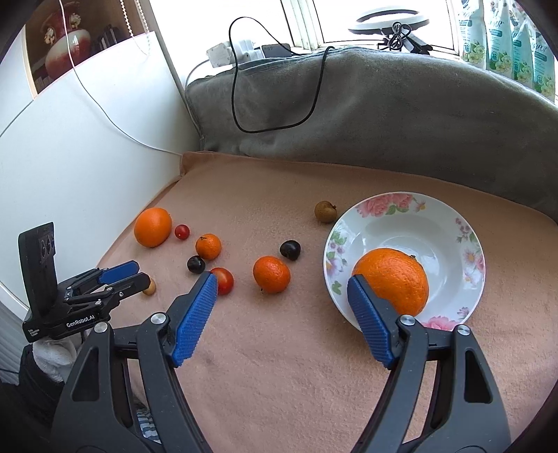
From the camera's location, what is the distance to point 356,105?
0.235m

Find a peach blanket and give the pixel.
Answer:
(279, 365)

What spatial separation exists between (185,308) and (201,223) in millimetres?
283

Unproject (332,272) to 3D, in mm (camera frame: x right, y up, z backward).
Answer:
(49, -50, -199)

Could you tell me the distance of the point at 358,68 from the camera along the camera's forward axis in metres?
0.207

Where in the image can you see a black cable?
(232,104)

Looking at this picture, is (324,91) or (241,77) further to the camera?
(241,77)

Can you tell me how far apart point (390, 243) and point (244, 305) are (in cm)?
17.9

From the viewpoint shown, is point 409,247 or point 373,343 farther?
point 409,247

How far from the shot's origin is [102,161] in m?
0.310

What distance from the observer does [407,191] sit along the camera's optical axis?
0.264m

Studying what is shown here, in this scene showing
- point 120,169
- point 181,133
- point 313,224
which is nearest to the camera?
point 313,224

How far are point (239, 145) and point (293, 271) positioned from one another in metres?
0.320

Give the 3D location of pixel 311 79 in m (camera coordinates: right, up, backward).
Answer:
(0.043, 0.196, -0.252)

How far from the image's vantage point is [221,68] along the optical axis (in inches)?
14.33

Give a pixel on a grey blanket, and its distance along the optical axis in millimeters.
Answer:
[383, 104], 215 millimeters

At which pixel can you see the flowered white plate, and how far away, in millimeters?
(464, 244), 171 millimeters

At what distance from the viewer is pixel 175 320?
71 millimetres

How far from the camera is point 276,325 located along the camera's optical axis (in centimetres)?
19.7

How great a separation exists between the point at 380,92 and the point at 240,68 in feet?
0.715

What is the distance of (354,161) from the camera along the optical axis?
0.300 meters
